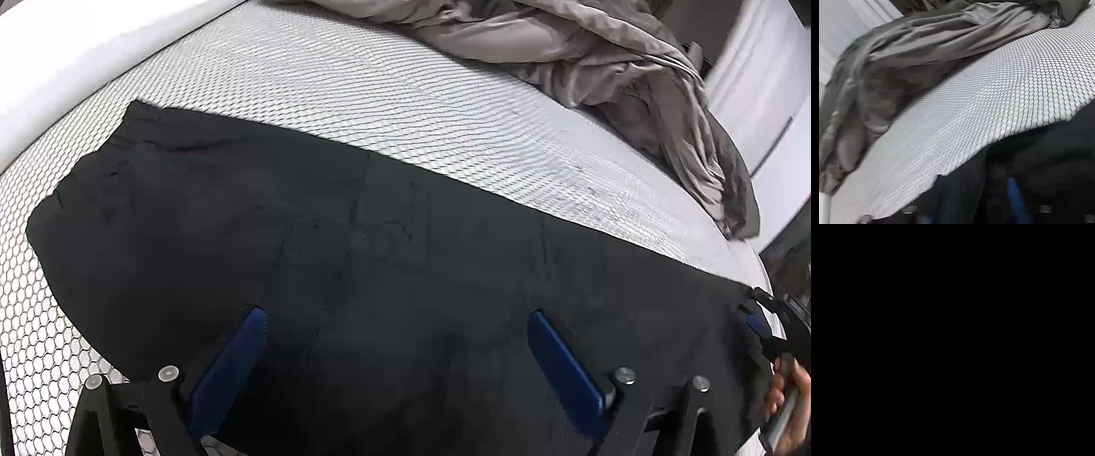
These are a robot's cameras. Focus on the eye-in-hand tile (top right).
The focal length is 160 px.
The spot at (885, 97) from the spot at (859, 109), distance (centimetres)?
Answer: 11.0
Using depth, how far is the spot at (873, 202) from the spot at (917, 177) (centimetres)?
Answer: 18.2
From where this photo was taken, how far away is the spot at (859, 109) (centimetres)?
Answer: 49.9
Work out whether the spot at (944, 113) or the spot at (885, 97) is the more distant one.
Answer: spot at (885, 97)
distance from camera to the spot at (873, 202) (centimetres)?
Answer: 32.0
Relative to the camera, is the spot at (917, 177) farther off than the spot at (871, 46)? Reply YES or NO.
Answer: NO
